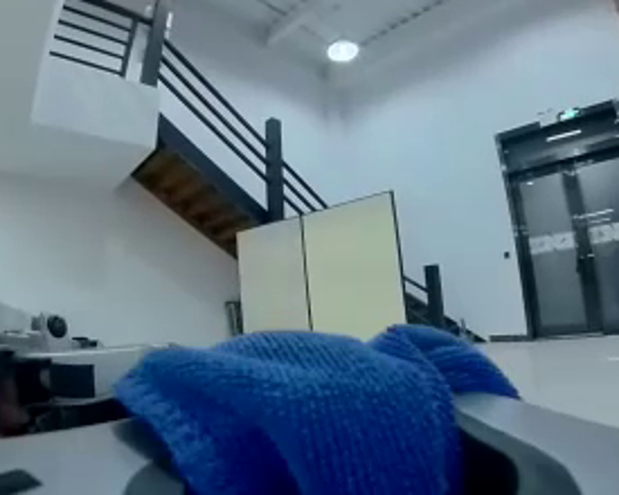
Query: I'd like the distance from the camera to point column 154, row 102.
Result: I'd estimate 3016 mm.
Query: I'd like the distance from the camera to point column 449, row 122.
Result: I'd estimate 5197 mm.
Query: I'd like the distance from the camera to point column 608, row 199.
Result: I'd estimate 3589 mm.
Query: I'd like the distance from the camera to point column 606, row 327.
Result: I'd estimate 3637 mm.
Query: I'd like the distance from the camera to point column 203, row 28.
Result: I'd estimate 4979 mm.
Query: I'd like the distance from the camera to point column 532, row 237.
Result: I'd estimate 4411 mm.
